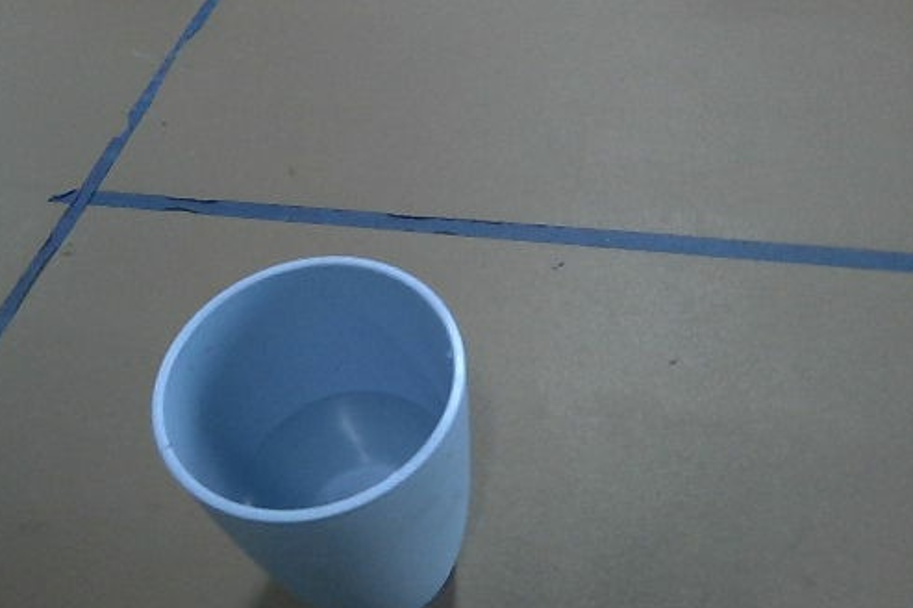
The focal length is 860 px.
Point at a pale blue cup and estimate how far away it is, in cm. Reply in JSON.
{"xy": [310, 406], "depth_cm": 27.8}
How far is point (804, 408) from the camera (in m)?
0.300
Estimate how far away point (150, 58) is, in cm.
49.6
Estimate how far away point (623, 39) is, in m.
0.441
